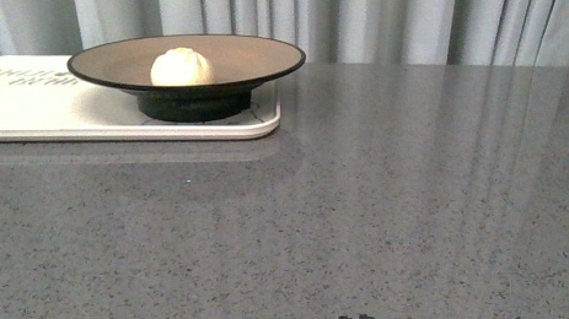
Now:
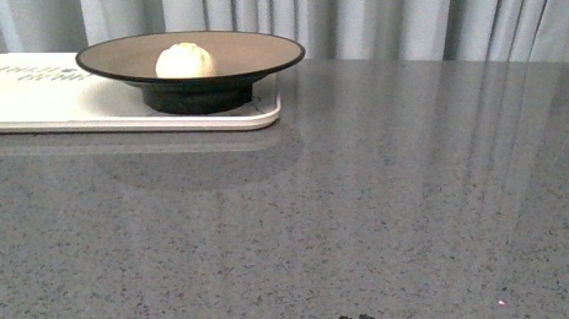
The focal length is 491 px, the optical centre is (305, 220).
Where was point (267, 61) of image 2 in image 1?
[266, 68]
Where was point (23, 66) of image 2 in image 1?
[16, 70]
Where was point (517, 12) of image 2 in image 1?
[523, 16]
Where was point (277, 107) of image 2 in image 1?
[276, 115]
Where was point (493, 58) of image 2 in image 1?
[498, 62]
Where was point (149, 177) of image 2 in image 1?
[142, 190]
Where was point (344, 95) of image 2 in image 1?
[346, 101]
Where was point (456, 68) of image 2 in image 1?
[460, 72]
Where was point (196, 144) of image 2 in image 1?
[191, 154]
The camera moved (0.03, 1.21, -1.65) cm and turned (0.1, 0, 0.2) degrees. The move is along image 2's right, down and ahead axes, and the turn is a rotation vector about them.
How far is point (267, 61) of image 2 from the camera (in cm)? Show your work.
Same point in image 1: (266, 68)
Lens distortion: small
With the camera's turn undone = (266, 68) rotated by (-0.1, 0, -0.2) degrees = (265, 69)
Disparity in y = 69 − 61 = 8 px, too small to triangulate
Depth by eye ≈ 52.8 cm
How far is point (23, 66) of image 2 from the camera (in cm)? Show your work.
Same point in image 1: (16, 70)
Lens distortion: small
With the camera's turn undone = (16, 70) rotated by (-0.1, 0, -0.2) degrees = (16, 72)
Disparity in x = 16 − 23 = -7 px, too small to triangulate
Depth by eye ≈ 62.7 cm
